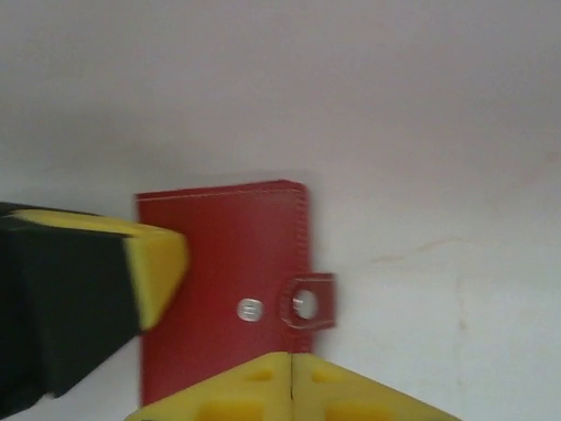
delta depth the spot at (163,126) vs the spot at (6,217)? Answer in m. 0.062m
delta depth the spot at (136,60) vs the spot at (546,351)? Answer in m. 0.047m
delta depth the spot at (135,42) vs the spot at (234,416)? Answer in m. 0.142m
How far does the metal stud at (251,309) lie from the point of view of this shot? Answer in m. 0.181m
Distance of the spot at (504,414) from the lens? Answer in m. 0.167m
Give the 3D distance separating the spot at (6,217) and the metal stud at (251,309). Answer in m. 0.096m
